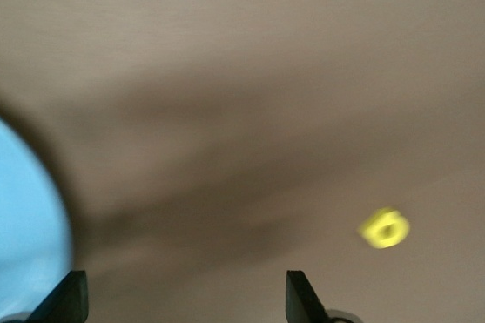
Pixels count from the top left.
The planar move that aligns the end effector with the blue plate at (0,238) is 11.6cm left and 0.5cm up.
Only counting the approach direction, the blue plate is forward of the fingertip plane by 3.9cm.
